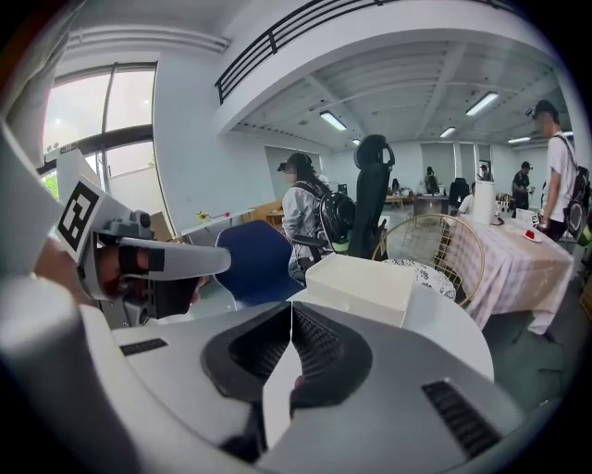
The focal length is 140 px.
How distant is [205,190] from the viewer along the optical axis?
222.8 cm

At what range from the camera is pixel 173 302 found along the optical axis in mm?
115

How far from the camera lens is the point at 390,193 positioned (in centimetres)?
476.8

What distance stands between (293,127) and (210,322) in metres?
4.30

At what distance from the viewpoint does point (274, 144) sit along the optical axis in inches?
130.84

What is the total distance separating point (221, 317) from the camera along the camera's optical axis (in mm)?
70

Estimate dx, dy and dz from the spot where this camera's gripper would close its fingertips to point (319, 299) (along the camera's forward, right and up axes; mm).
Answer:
(241, 72, -117)

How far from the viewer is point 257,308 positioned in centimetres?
9.1

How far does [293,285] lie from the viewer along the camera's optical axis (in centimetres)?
80.2

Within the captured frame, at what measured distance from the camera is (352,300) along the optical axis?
0.26 m

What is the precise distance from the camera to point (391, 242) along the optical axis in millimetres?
2434

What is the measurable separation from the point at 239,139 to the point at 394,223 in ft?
14.10

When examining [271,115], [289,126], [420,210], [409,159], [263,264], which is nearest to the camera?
[263,264]

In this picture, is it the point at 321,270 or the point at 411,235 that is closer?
the point at 321,270

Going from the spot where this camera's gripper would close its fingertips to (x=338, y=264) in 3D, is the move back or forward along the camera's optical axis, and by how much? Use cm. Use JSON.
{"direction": "forward", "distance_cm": 27.6}

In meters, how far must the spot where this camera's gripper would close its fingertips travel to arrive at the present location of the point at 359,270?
0.28

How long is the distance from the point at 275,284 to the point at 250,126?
355.2 centimetres

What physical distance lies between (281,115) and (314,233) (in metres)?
3.07

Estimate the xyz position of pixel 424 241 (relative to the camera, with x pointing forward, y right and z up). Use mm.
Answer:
(2119, 2484, -113)

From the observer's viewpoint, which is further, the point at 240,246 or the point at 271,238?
the point at 271,238

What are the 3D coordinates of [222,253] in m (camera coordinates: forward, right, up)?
(0.124, -0.069, -0.017)

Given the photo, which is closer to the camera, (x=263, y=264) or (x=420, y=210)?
(x=263, y=264)

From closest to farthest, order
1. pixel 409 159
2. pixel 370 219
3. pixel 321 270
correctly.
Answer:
pixel 321 270, pixel 370 219, pixel 409 159

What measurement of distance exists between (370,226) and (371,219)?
0.153 feet

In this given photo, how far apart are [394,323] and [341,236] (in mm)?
628

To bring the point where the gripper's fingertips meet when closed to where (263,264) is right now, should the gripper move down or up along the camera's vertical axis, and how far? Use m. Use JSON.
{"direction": "down", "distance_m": 0.111}

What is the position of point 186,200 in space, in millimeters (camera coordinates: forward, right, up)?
(1989, -1844, 593)
